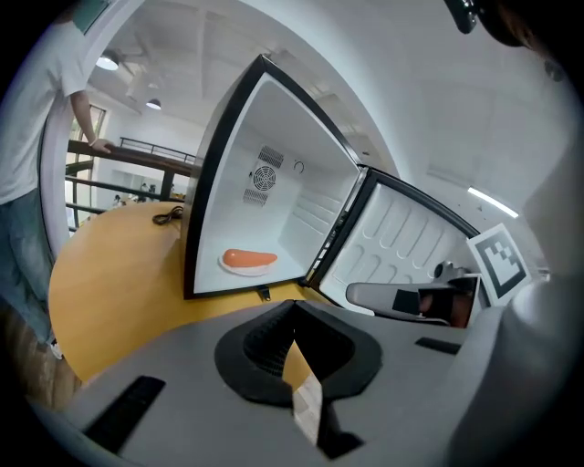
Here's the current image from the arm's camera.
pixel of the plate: (x=239, y=269)
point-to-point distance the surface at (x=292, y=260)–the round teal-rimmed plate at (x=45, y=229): Not in frame
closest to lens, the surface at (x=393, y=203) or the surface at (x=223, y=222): The surface at (x=393, y=203)
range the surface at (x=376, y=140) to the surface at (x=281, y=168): 193.1 cm
